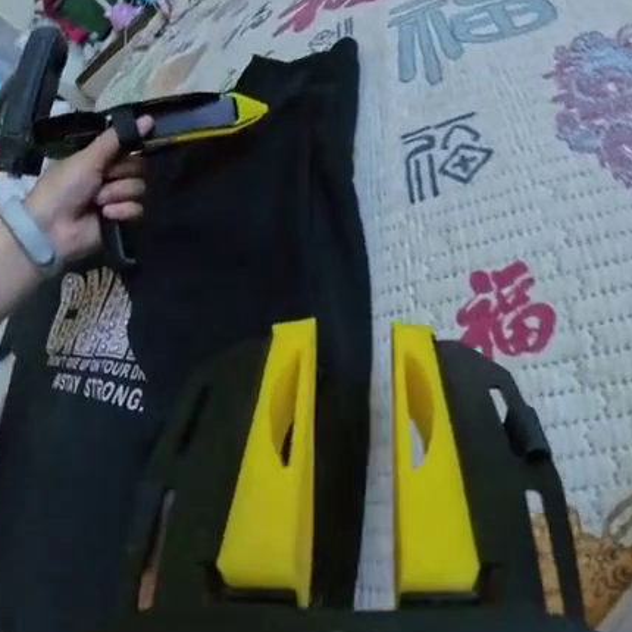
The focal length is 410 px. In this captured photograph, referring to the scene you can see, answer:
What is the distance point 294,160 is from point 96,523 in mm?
297

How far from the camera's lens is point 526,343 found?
0.499 ft

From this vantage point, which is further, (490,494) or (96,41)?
(96,41)

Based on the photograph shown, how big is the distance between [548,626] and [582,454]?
105 mm

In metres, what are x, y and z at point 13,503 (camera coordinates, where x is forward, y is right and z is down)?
(0.354, -0.333, 0.196)

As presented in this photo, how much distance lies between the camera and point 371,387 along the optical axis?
0.186 metres

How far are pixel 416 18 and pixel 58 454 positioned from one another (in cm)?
49.3

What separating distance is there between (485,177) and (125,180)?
25.3 cm

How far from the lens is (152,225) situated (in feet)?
1.156

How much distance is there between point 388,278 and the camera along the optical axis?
0.203m

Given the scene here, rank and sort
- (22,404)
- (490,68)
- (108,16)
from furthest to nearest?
(108,16) → (22,404) → (490,68)

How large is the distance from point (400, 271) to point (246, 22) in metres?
0.562

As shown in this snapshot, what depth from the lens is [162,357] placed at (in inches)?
10.81

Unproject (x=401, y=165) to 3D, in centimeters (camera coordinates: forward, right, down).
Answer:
(22.9, 4.9, -8.8)

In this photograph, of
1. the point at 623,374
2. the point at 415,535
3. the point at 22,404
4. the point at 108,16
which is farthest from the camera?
the point at 108,16

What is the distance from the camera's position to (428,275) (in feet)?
0.629

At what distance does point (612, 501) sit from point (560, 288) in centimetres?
8.7

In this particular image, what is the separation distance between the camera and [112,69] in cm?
141.6

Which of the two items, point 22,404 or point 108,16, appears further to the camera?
point 108,16

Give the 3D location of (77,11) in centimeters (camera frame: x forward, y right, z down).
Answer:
(133.1, -104.3, -129.9)

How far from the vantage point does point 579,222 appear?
0.157m

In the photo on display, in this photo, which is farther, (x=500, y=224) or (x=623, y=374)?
(x=500, y=224)

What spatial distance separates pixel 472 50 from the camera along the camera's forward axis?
23.9 cm
